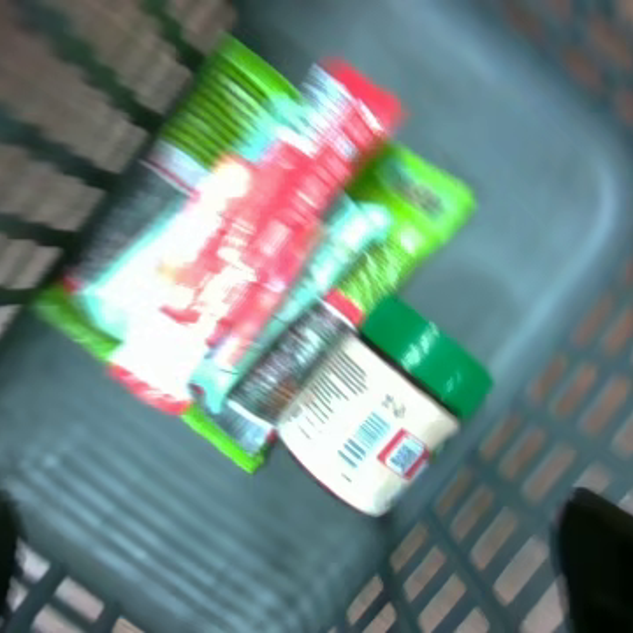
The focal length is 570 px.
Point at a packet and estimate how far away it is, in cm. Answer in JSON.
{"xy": [247, 225], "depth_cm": 23.0}
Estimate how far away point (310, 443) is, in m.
0.256
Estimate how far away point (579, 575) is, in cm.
8.7
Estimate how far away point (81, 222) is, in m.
0.281
